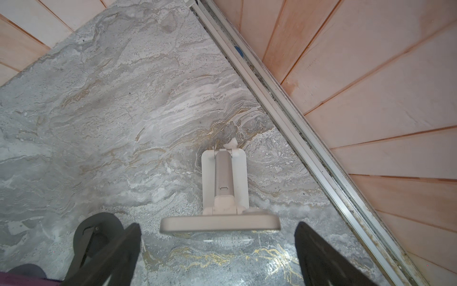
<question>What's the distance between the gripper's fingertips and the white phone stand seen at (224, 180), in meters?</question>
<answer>0.088 m</answer>
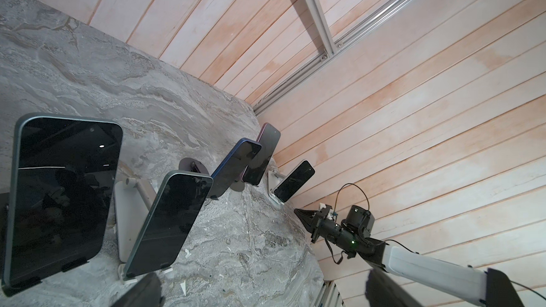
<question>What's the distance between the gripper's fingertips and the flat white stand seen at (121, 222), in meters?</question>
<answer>0.277 m</answer>
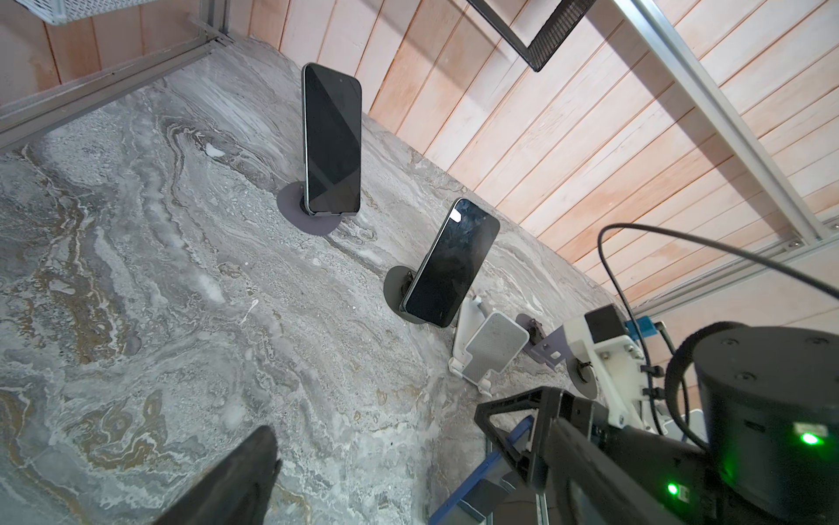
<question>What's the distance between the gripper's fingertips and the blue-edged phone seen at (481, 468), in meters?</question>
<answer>0.195 m</answer>
